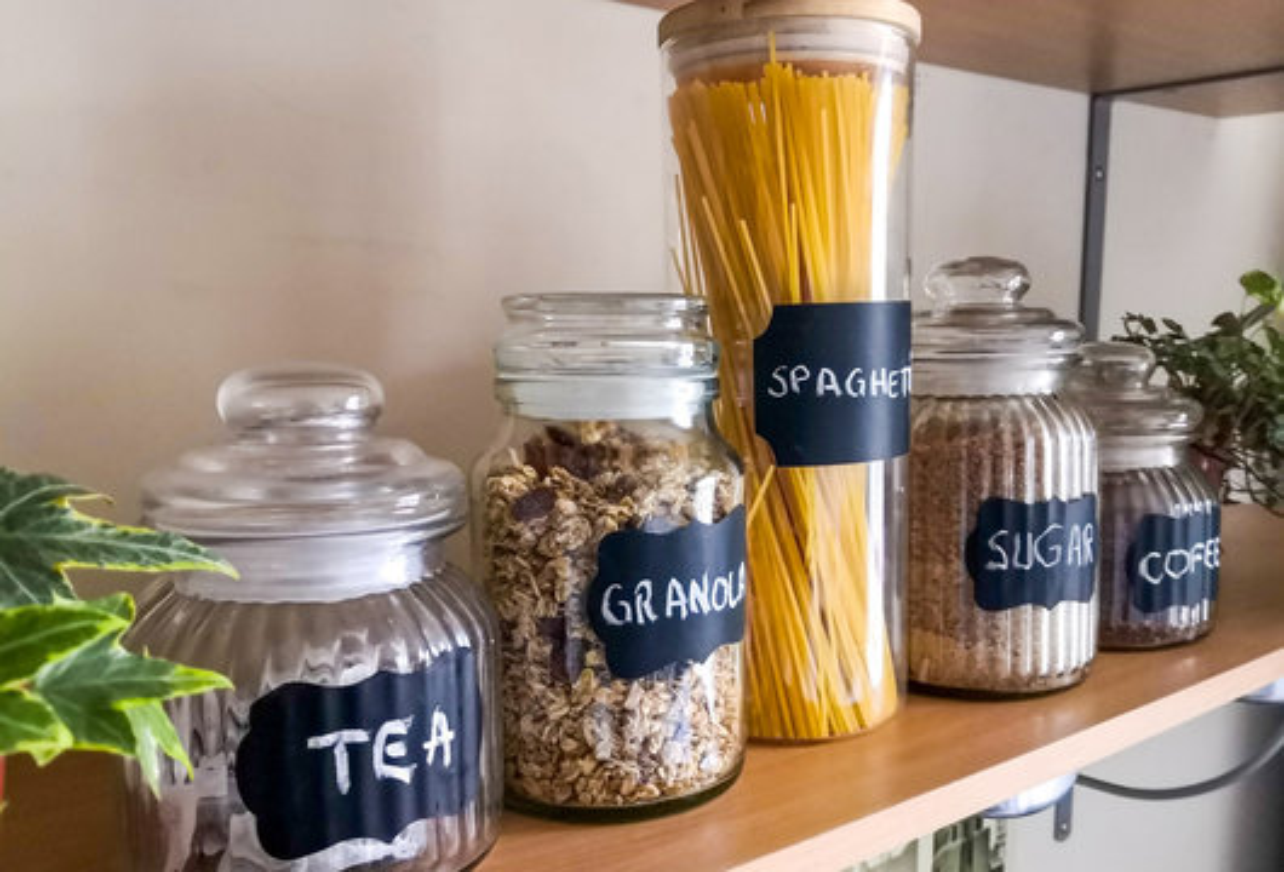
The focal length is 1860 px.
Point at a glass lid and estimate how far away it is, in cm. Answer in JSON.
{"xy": [304, 463], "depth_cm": 56.8}
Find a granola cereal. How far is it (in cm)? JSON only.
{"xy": [560, 640], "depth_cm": 60.5}
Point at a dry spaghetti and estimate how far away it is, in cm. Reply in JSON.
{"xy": [747, 265], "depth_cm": 67.0}
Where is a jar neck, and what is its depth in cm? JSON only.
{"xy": [316, 568], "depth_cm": 55.9}
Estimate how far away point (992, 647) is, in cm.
72.4
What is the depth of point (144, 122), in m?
0.695
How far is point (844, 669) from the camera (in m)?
0.688
